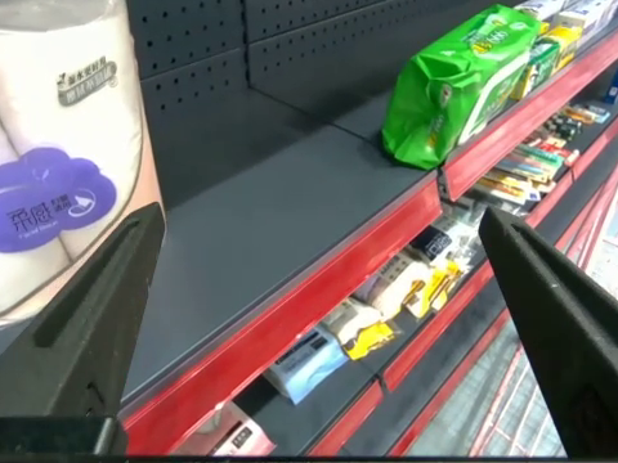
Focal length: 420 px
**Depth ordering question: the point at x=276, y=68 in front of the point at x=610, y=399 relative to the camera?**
no

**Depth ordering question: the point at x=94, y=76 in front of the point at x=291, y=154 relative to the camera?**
yes

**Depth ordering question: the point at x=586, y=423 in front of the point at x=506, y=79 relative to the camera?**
yes

